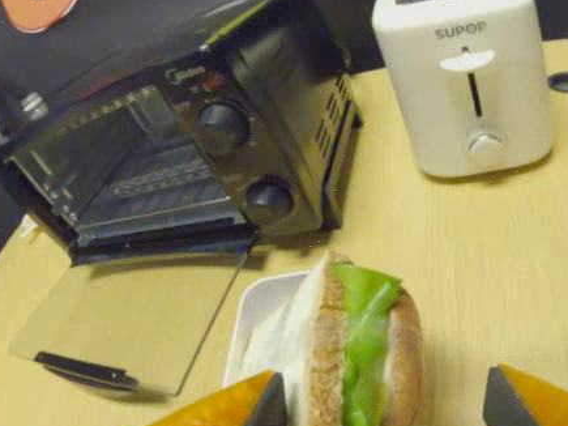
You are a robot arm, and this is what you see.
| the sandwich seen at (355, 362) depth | 5.1in |
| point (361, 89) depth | 20.0in |
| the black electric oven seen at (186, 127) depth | 10.7in |
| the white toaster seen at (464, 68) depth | 8.7in |
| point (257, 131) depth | 10.3in |
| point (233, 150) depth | 10.8in |
